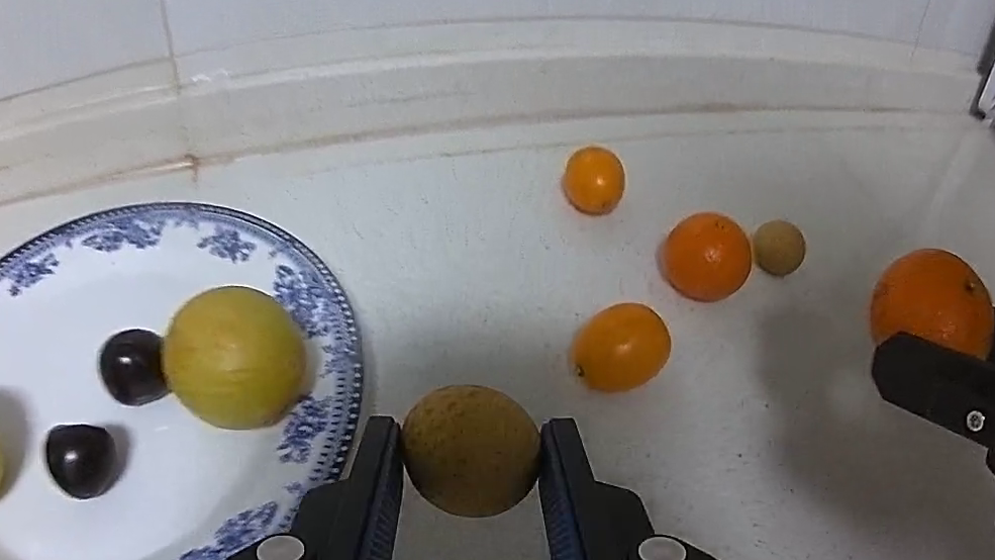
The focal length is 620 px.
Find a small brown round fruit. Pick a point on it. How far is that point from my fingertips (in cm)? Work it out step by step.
Where the fingertips would meet: at (468, 439), depth ≈ 13.1 cm
Small brown round fruit: at (470, 452), depth ≈ 11.3 cm
Forward = object depth - fingertip depth = 11.3 - 13.1 = -1.8 cm
Right of the fingertips ≈ 0.0 cm
Down from the fingertips ≈ -0.2 cm
Distance = √(forward² + right² + down²) = √((-1.8)² + 0.0² + (-0.2)²) = 1.8 cm
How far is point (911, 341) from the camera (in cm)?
13.4
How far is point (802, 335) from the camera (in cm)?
25.7
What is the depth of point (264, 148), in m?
0.34
